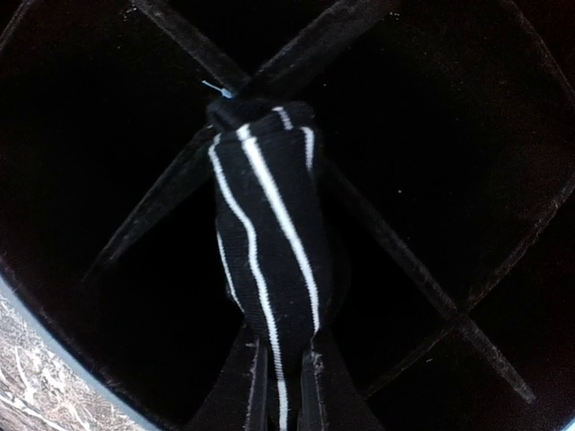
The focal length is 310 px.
Estimate depth: the spot at pixel (x=234, y=206). A rough figure will do.
6 centimetres
depth from camera for the spot at pixel (x=118, y=250)
A rough figure will do.
8 centimetres
Estimate the distance that separates the spot at pixel (x=109, y=250) and the spot at pixel (x=234, y=206). A rough figure will do.
4 centimetres
